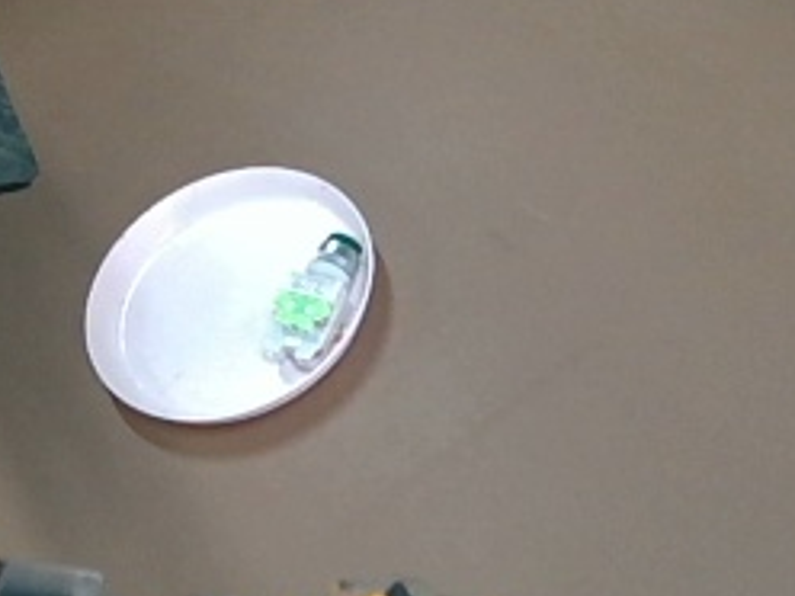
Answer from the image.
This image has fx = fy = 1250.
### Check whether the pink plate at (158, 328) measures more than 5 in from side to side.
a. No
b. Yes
b.

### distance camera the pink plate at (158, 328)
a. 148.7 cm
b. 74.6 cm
b.

